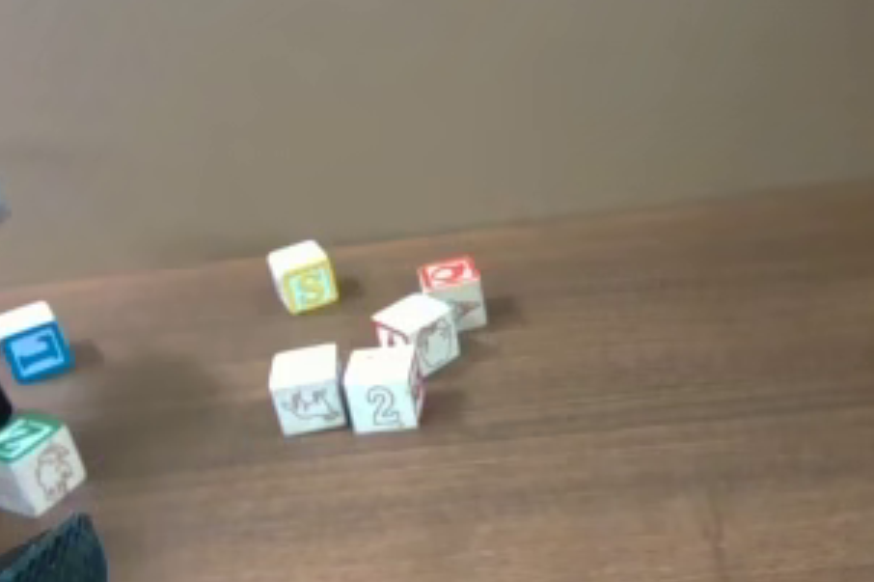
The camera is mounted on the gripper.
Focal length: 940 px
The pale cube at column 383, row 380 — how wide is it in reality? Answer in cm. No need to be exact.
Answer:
3 cm
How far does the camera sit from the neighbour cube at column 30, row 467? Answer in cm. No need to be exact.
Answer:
41 cm
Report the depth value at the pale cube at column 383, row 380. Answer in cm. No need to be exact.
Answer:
43 cm
